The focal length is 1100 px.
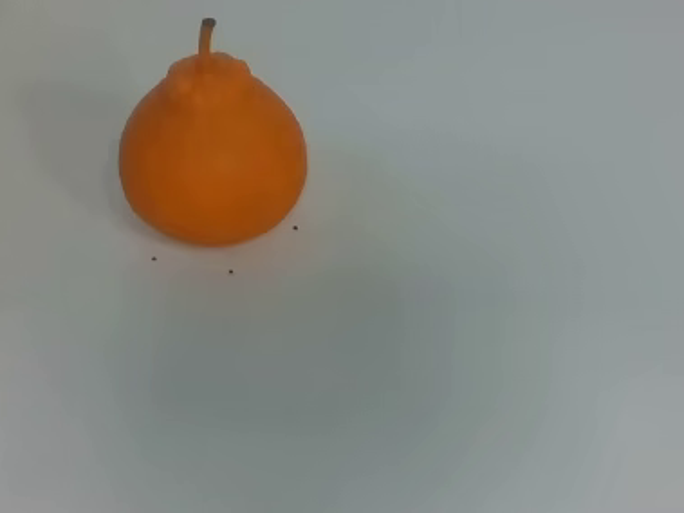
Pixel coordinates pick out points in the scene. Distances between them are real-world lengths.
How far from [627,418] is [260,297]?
15.8 cm

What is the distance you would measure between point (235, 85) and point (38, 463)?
0.563ft

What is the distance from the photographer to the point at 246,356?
1.492 ft

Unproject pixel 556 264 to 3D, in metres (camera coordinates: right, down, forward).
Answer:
(0.095, 0.004, 0.495)

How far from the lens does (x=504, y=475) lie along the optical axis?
42.4cm

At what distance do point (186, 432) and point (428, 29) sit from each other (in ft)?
0.917

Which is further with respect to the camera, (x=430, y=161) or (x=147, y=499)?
(x=430, y=161)

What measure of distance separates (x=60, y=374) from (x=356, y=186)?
6.51 inches

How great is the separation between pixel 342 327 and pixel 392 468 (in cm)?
6.9

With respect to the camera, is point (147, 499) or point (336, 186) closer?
point (147, 499)

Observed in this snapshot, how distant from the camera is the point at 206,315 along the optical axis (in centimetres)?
46.8

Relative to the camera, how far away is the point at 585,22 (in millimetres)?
610

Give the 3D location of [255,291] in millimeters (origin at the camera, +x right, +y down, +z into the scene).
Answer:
(-38, 15, 478)

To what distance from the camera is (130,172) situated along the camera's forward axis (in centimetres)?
47.6

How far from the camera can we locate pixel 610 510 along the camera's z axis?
417mm

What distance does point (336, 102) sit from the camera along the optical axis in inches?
22.05

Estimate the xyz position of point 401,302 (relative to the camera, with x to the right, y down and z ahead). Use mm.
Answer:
(26, 20, 477)

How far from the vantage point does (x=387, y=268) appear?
0.489 m

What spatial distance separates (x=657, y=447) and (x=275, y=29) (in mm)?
300

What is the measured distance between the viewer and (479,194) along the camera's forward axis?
521 millimetres

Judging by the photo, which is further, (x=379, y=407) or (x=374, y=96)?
(x=374, y=96)
